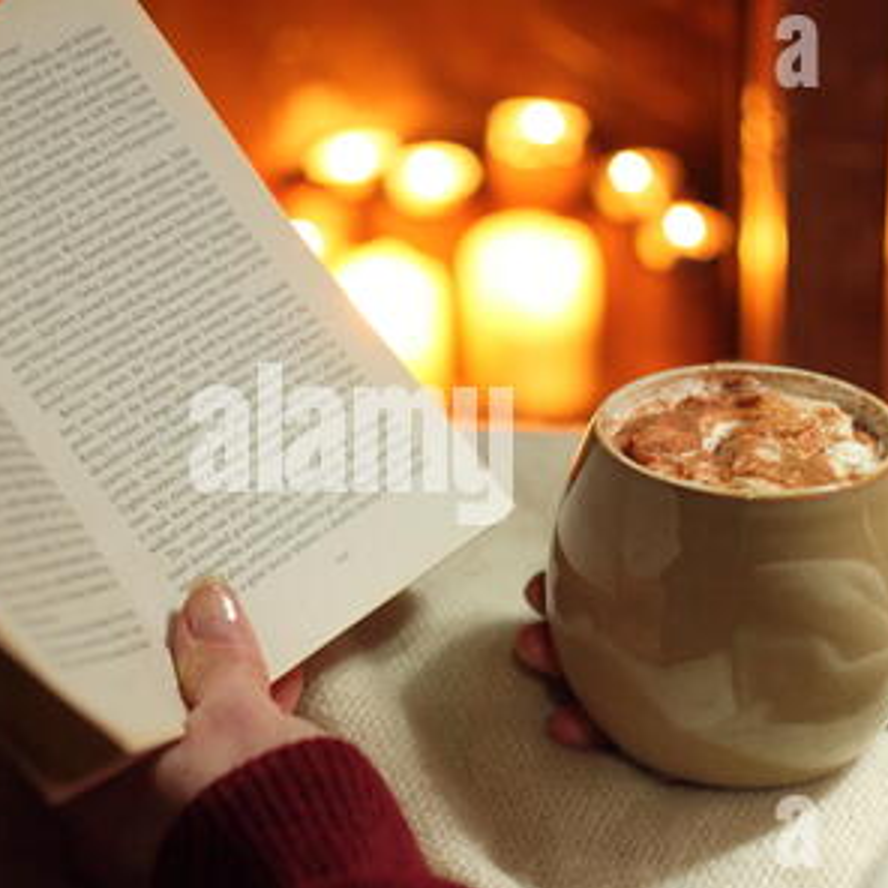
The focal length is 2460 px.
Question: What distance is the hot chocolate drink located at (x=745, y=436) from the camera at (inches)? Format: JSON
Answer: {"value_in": 26.6}

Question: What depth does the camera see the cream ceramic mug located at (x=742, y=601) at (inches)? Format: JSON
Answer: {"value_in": 25.4}

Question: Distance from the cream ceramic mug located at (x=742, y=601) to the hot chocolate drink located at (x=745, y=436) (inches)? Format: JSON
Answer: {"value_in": 2.1}

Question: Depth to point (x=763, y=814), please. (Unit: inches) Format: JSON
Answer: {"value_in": 26.8}

